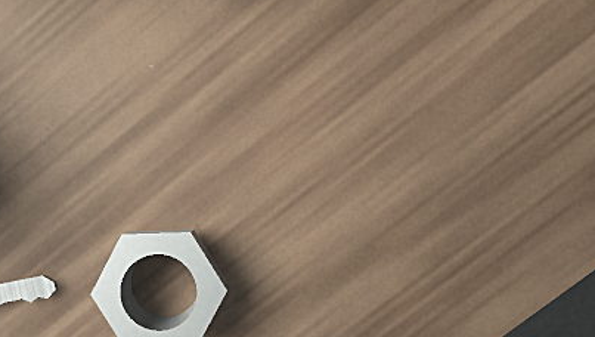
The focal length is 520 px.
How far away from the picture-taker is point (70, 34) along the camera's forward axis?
0.149 metres

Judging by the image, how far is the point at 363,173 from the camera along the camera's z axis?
0.159 m

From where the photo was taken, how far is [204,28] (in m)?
0.155

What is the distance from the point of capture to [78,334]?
0.143 meters

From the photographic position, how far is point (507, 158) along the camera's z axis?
166 millimetres

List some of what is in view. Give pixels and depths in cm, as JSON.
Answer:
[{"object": "nut", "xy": [143, 322], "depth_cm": 13.4}]

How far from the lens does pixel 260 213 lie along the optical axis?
15.4 cm
